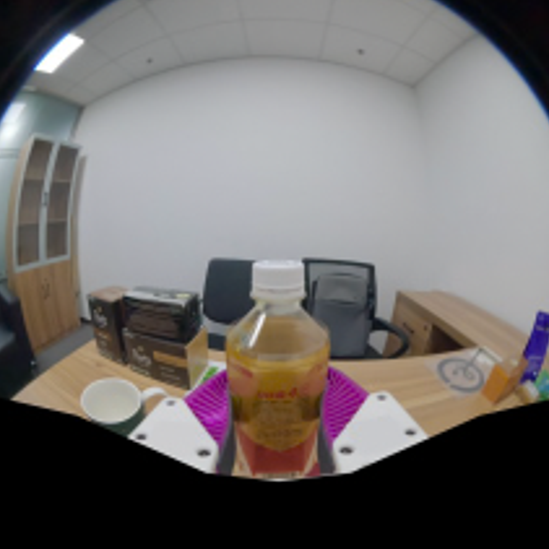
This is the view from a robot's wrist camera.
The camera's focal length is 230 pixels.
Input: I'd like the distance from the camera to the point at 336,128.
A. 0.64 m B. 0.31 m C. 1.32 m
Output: C
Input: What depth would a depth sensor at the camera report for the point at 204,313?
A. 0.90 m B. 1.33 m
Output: B
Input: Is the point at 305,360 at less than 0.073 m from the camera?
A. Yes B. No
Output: B
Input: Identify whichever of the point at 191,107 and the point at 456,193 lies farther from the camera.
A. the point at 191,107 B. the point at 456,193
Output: A
